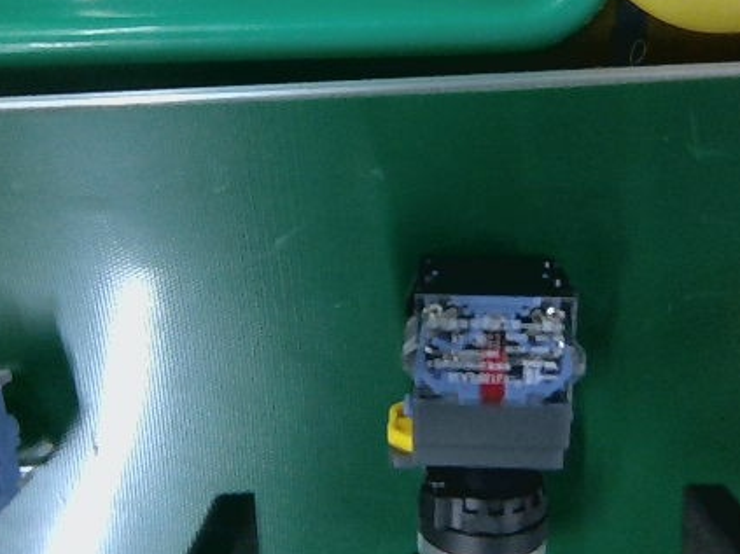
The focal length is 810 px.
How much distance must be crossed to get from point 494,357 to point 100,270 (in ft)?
0.302

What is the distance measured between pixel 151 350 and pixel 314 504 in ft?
0.180

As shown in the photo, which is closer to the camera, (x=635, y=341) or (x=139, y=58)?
(x=635, y=341)

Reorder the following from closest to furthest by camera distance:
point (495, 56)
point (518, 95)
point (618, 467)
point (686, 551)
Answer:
1. point (686, 551)
2. point (518, 95)
3. point (618, 467)
4. point (495, 56)

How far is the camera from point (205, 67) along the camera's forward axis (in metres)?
0.225

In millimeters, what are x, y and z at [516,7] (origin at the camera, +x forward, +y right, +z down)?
(209, 39, -71)

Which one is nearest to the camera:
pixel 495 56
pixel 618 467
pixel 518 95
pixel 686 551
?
pixel 686 551

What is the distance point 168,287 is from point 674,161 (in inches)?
4.59

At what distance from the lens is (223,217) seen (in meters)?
0.184

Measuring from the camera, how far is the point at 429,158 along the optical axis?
176mm

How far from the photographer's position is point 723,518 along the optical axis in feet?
0.441

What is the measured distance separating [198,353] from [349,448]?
4.2cm

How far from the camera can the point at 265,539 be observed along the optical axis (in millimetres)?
209

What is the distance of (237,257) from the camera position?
18.6 cm

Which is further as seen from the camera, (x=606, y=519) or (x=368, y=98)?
(x=606, y=519)

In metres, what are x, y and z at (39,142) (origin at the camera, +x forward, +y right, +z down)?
(0.181, -0.073, -0.030)

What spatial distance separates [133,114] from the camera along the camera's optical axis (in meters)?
0.178

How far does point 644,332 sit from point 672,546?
2.24 inches

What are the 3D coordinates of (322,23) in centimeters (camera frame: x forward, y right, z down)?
(21.3, -1.3, -6.7)

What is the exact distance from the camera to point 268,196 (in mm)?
182

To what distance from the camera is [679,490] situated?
0.646ft

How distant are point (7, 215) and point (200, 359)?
0.177 feet

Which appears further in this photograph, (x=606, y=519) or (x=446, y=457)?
(x=606, y=519)
